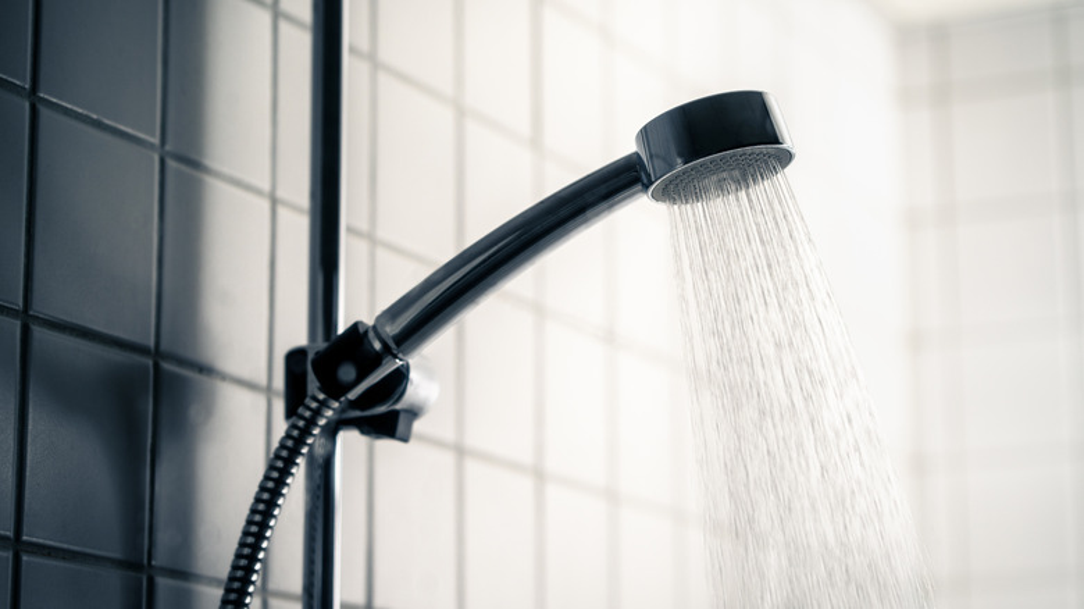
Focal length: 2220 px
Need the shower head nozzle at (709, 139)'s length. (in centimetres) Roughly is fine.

7 centimetres

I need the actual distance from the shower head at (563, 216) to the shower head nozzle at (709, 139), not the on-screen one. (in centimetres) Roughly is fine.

8 centimetres

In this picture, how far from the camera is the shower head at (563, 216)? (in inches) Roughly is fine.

42 inches

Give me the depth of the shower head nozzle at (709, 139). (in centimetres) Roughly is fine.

102 centimetres

